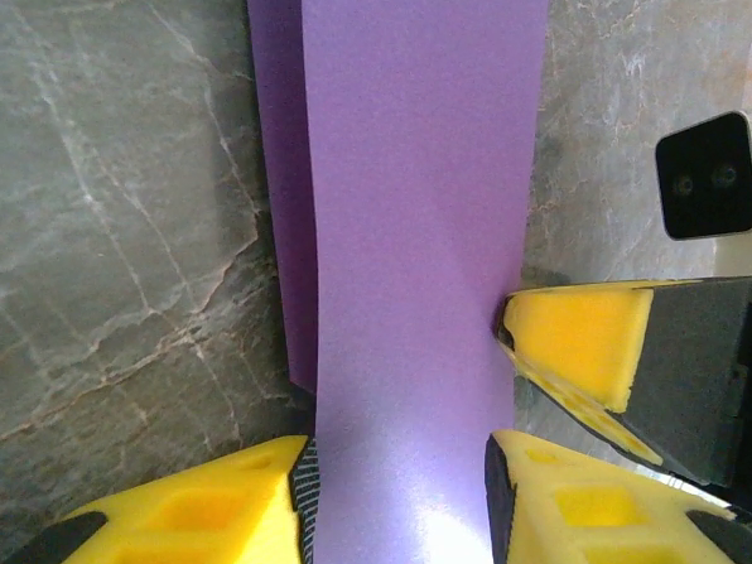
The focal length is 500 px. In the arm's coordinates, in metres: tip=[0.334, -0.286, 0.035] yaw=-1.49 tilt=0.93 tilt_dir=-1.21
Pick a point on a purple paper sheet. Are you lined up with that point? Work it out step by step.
Purple paper sheet: pixel (424, 57)
Going straight down, the gripper lands at: (338, 428)
Offset right in the image ≈ 0.027 m
Offset up in the image ≈ 0.076 m
Image right, in the arm's axes = (cos(yaw), sin(yaw)) = (cos(-1.49), sin(-1.49)) = (0.081, -0.997)
Image up, in the arm's axes = (-sin(yaw), cos(yaw)) = (0.997, 0.081)
Move = offset right · image right + offset up · image up = 0.027 · (0.081, -0.997) + 0.076 · (0.997, 0.081) = (0.078, -0.021) m
New position = tip + move = (0.334, -0.286) + (0.078, -0.021) = (0.412, -0.307) m
Length of the move = √(0.078² + (-0.021)²) = 0.081 m
Lined up (within 0.02 m)? 0.081 ≥ 0.02, so no
